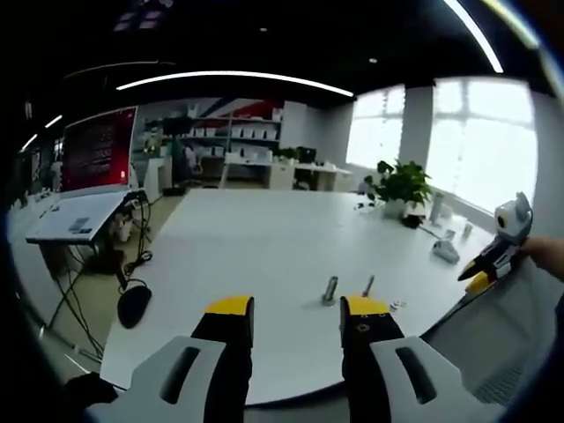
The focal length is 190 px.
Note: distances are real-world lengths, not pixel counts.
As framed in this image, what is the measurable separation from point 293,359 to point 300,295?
0.162m

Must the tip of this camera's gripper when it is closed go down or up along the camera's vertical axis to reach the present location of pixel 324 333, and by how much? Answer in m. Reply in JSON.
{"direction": "down", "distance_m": 0.170}

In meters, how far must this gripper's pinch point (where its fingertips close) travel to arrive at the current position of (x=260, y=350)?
0.222

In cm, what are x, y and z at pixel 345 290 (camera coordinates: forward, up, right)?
(41.7, -18.3, 12.5)

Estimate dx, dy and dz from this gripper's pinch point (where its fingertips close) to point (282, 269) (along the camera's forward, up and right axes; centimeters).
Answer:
(35.2, -9.2, -2.6)

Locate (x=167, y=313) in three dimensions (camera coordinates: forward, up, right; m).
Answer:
(0.270, -0.195, -0.249)

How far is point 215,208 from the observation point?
83.1 centimetres

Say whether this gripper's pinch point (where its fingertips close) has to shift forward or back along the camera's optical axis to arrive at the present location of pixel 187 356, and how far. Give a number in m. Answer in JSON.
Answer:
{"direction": "back", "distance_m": 0.077}

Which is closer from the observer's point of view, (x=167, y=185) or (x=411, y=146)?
(x=411, y=146)

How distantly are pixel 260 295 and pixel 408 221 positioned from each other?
0.923m

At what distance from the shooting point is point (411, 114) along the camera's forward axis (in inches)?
92.33

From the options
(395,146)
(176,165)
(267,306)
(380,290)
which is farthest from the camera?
(176,165)

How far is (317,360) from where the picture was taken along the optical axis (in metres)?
0.238

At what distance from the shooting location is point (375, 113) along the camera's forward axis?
332.2 centimetres

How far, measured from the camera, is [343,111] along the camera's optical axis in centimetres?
447.9

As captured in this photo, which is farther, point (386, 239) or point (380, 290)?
point (386, 239)

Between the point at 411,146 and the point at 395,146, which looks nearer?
the point at 411,146

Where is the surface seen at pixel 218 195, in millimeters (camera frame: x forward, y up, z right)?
(1042, 117, -446)

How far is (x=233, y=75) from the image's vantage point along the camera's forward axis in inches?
161.01

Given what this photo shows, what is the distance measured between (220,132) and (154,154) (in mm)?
2082

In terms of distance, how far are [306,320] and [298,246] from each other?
298 mm

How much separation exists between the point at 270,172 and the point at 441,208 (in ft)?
8.653

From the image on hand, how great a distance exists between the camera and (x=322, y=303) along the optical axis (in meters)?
0.372

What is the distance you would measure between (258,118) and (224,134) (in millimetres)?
1122

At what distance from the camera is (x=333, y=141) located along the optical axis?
5104 mm

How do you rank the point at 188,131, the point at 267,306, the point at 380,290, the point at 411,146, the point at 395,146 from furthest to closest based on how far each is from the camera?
1. the point at 188,131
2. the point at 395,146
3. the point at 411,146
4. the point at 380,290
5. the point at 267,306

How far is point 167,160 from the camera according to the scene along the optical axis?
10.688 feet
